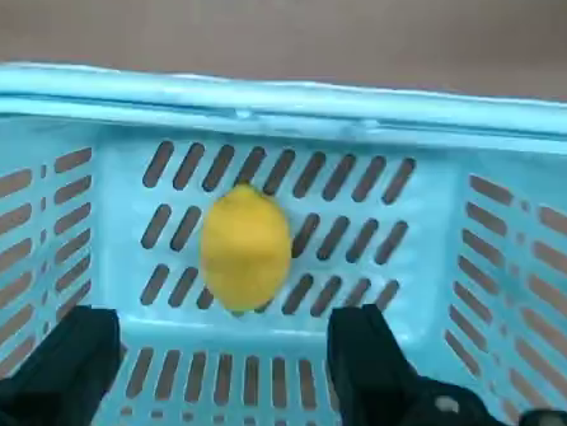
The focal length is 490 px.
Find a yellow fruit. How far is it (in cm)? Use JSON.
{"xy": [244, 235], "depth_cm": 30.7}
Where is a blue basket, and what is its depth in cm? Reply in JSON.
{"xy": [32, 191], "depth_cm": 26.2}
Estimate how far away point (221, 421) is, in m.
0.300
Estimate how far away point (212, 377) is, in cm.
33.5
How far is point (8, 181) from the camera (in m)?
0.240
